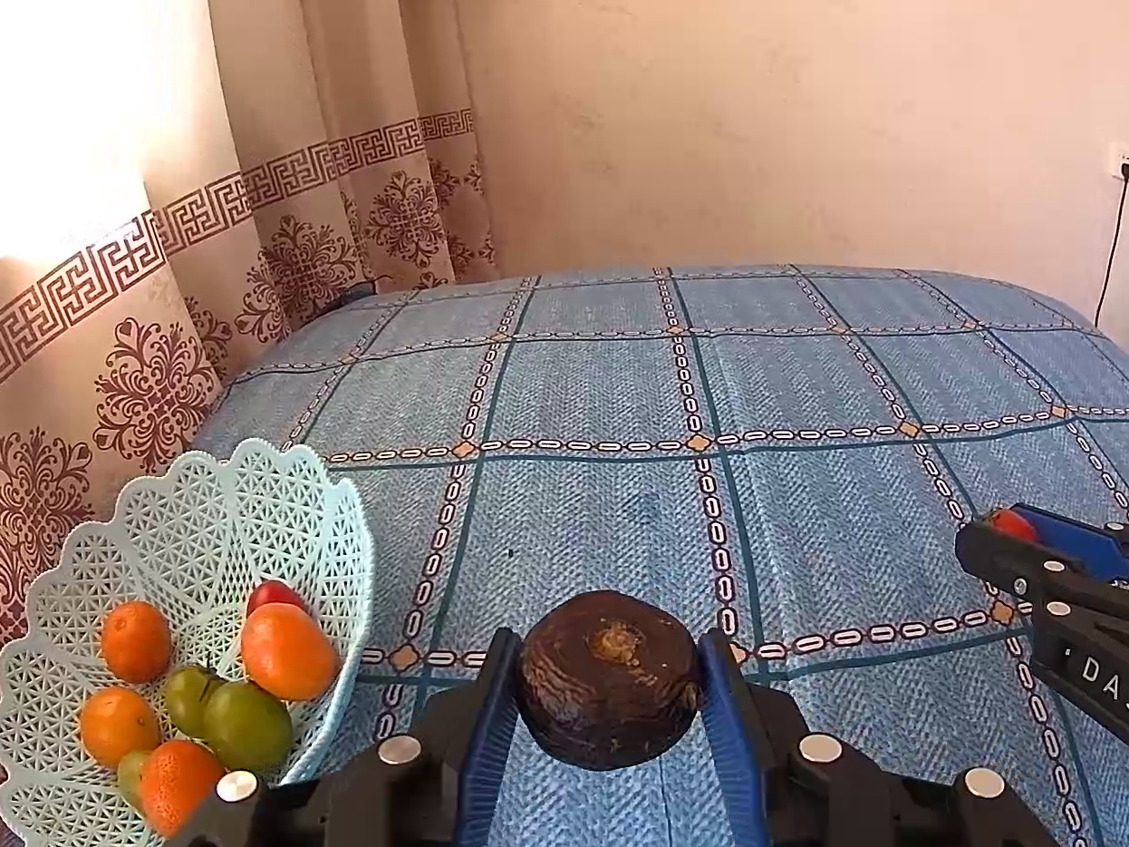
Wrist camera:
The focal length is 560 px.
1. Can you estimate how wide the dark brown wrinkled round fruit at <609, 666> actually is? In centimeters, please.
I'd say 3.4 centimeters.
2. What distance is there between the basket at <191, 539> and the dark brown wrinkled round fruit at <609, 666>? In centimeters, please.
They're about 24.4 centimeters apart.
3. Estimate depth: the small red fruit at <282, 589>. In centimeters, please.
20.1 centimeters or so.
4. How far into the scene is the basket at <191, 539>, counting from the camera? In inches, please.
Approximately 8.9 inches.
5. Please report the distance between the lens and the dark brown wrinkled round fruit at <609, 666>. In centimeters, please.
About 10.4 centimeters.
